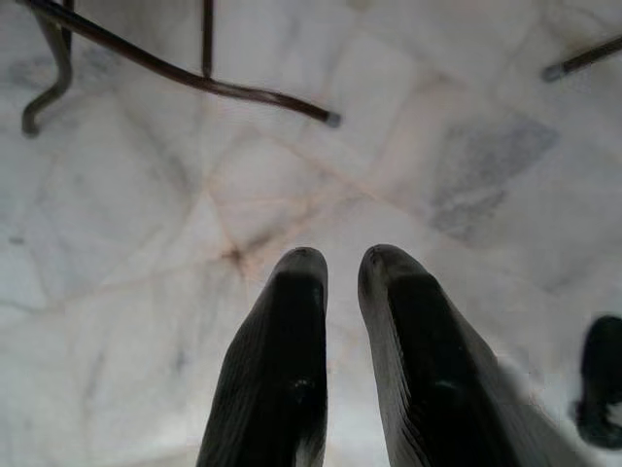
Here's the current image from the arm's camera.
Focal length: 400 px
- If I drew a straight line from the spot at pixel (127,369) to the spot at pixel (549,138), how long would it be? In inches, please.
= 34.1
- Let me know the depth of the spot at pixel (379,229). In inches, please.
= 27.1
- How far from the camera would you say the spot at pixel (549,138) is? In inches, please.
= 26.7
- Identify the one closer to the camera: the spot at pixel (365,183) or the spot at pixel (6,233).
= spot at pixel (365,183)
